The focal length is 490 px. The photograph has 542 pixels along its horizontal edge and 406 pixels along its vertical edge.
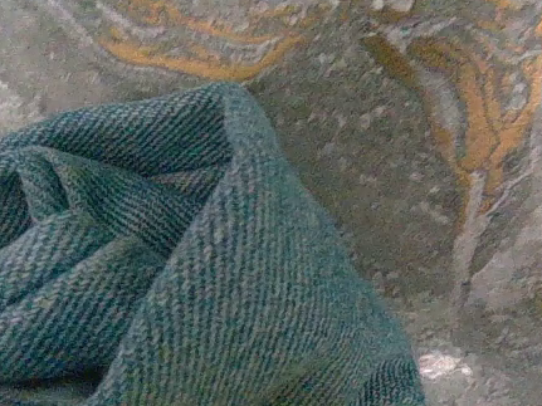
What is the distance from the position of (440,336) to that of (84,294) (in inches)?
2.38

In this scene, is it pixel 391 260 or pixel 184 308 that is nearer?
pixel 184 308

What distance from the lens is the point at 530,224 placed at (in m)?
0.079

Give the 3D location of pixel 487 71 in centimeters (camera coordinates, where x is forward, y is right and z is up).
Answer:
(7.4, 3.2, 1.9)

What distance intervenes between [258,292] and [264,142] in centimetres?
2.2

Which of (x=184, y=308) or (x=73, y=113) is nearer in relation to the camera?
(x=184, y=308)

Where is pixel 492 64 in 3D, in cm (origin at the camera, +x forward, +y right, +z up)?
(7.4, 3.2, 2.0)

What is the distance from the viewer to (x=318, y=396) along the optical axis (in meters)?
0.071

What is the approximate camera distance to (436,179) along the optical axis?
3.13 inches

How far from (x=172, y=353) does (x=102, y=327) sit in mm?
14

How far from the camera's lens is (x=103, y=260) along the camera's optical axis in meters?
0.070

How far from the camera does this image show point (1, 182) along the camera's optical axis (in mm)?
82

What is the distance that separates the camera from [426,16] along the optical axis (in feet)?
0.242

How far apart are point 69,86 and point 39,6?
1.3 centimetres

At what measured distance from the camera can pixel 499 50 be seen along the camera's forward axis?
7.3cm

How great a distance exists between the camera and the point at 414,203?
0.266ft

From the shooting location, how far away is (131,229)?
0.257 feet

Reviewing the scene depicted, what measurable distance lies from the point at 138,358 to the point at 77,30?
5.7cm

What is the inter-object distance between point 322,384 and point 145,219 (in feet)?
0.124

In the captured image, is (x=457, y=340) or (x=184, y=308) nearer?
(x=184, y=308)

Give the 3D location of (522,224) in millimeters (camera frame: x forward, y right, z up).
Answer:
(79, 40, -3)
